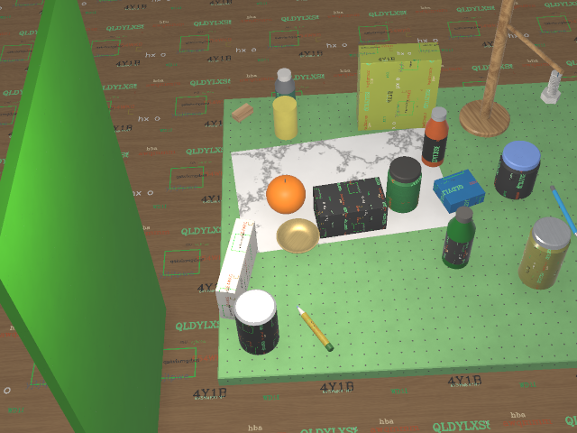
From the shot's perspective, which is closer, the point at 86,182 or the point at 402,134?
the point at 86,182

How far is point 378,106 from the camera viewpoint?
1.753 metres

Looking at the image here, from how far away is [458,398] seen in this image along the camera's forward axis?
2365 mm

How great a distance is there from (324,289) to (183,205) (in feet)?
4.574

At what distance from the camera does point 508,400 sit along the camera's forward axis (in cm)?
235.6

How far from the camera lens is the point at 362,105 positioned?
1748 mm

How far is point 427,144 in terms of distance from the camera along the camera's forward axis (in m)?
1.690

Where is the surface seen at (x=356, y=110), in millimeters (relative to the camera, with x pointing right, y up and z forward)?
(153, 238, 1829)

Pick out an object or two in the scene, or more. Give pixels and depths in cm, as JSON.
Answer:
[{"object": "jar", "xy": [403, 184], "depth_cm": 158.7}, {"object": "bottle", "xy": [459, 239], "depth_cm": 149.5}]

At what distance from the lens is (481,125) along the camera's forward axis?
1.785 metres

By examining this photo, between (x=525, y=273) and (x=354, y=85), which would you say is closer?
(x=525, y=273)

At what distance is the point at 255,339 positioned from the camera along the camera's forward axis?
141.9cm

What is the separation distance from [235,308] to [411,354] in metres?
0.327

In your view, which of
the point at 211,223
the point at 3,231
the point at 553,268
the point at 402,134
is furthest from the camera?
the point at 211,223

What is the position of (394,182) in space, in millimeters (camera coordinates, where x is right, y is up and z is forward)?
(207, 66, 1593)

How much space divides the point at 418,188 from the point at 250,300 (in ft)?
1.418

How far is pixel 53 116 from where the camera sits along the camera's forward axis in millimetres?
1468

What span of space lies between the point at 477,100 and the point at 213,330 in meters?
1.144
